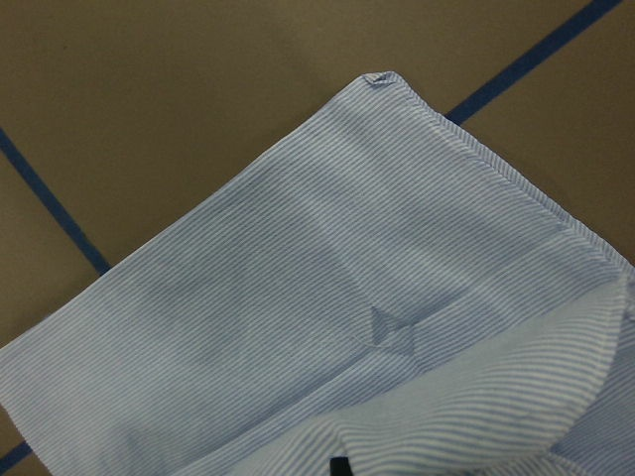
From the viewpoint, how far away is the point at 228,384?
0.957 ft

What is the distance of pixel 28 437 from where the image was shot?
31.4 cm

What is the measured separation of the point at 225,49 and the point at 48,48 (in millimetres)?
116

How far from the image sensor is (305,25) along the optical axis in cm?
26.6

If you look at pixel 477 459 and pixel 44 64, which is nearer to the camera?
pixel 477 459

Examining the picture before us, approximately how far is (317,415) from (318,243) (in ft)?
0.352

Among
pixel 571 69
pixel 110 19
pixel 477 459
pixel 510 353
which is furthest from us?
pixel 110 19

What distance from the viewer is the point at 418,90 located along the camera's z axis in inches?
10.28

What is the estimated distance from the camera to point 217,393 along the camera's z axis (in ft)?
0.962

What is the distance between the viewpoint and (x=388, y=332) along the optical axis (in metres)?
0.274

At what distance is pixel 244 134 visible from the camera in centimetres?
27.6

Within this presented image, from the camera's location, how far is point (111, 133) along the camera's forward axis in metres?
0.287

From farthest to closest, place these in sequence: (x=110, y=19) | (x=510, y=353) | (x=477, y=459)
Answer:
(x=110, y=19)
(x=510, y=353)
(x=477, y=459)

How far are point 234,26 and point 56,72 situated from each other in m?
0.119

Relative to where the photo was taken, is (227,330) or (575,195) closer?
(575,195)

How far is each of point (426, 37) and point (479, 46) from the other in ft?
0.099

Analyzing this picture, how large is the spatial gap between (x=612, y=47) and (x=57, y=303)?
1.211ft

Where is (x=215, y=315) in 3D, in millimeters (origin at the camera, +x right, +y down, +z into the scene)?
(-65, 50, 288)

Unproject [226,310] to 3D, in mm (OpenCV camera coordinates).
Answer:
(-58, 47, 287)

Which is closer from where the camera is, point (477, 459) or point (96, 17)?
point (477, 459)

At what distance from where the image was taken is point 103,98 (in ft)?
0.935

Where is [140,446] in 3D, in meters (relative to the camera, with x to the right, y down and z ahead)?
(-0.119, 0.140, 0.305)

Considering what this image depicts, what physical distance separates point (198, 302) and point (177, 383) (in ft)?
0.183
